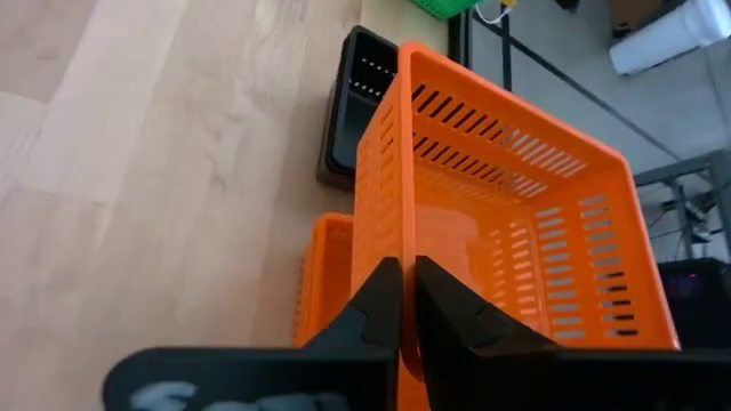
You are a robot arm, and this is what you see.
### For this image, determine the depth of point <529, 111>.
0.167 m

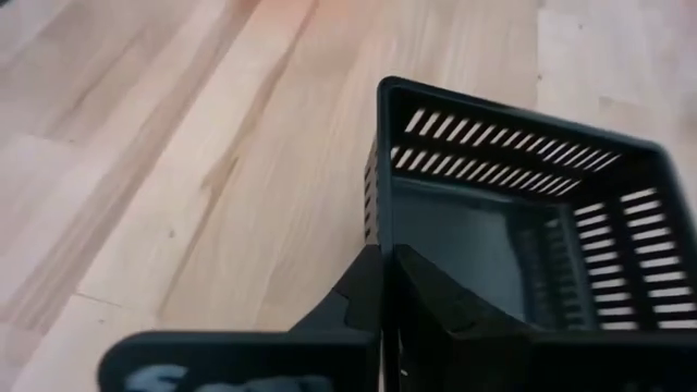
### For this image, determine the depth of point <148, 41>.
0.260 m

